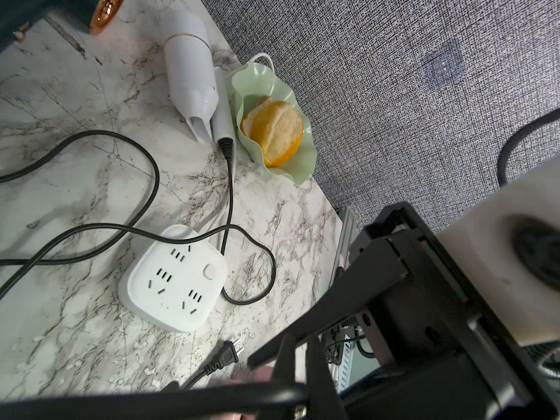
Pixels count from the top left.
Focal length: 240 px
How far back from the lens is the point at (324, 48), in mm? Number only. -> 505
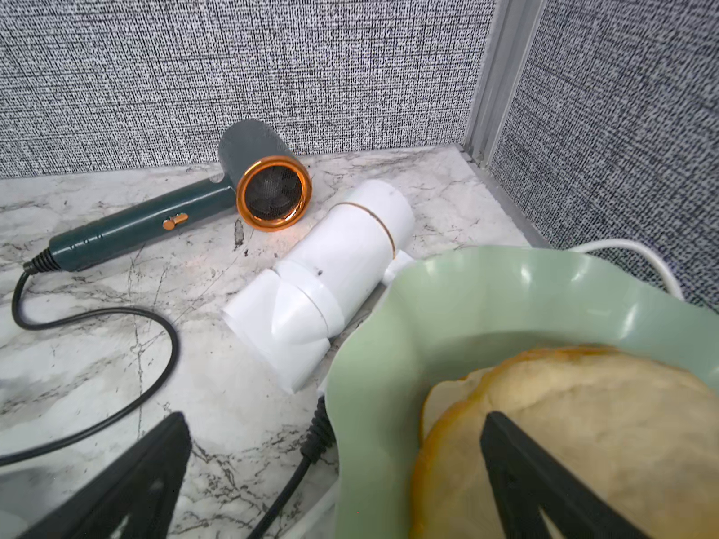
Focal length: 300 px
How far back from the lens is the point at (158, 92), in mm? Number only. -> 361
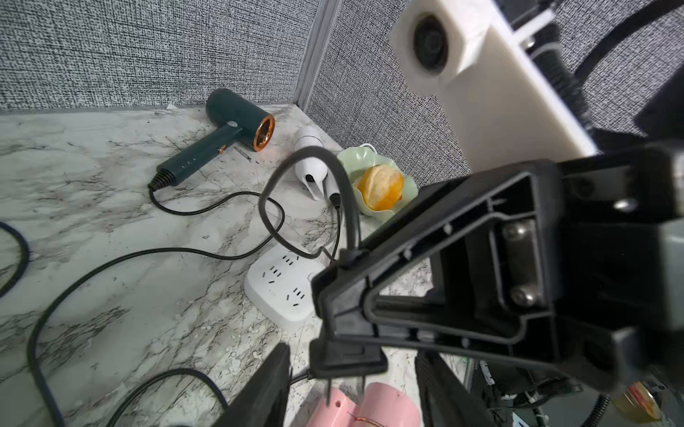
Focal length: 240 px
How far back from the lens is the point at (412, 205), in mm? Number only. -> 94
